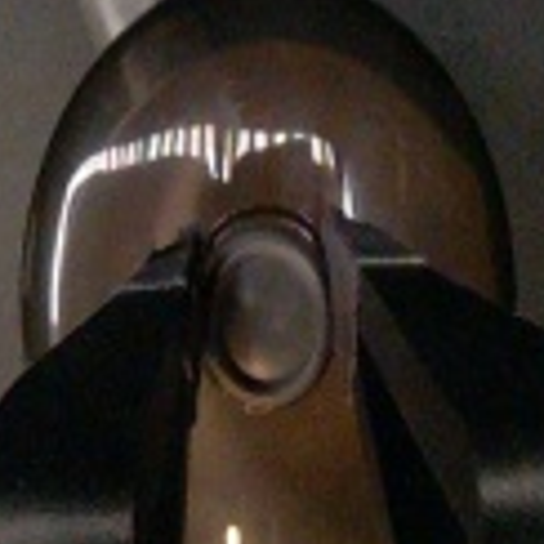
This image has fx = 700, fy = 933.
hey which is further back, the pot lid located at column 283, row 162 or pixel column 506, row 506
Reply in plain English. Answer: Between the pot lid located at column 283, row 162 and pixel column 506, row 506, the greater distance from the camera belongs to the pot lid located at column 283, row 162.
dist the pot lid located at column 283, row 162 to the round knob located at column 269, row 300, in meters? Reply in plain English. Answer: The estimated distance from the round knob located at column 269, row 300 to the pot lid located at column 283, row 162 is 0.028 m.
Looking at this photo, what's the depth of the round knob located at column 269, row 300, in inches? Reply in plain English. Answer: The round knob located at column 269, row 300 has a depth from the camera of 5.2 in.
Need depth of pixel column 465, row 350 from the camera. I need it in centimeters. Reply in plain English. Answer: Pixel column 465, row 350 has a depth from the camera of 9.2 cm.
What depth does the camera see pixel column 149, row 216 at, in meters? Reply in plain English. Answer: Measured from the camera, pixel column 149, row 216 is 0.151 m away.
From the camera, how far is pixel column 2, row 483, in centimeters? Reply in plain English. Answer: Pixel column 2, row 483 lies at roughly 7.2 cm from the camera.
